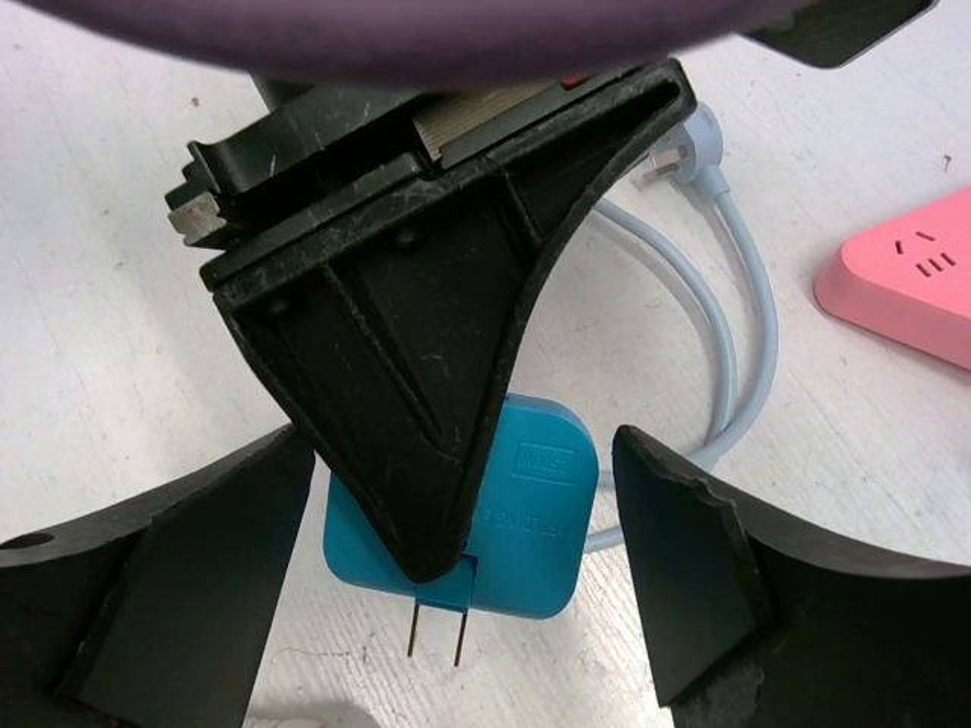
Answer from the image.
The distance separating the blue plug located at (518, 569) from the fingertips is 3.5 cm.
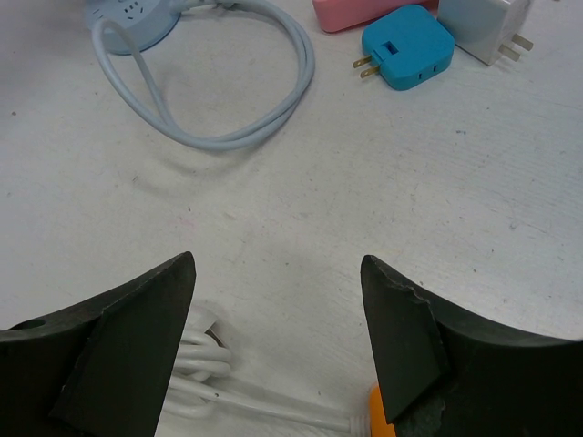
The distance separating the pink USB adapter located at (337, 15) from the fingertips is 25.2 cm.
